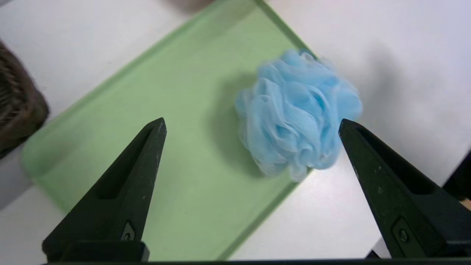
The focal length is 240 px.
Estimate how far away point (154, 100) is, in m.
0.316
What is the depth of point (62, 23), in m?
0.318
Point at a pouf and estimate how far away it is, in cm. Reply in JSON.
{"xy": [298, 113], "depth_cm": 22.8}
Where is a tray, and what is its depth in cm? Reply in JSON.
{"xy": [177, 110], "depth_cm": 31.8}
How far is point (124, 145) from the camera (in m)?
0.302
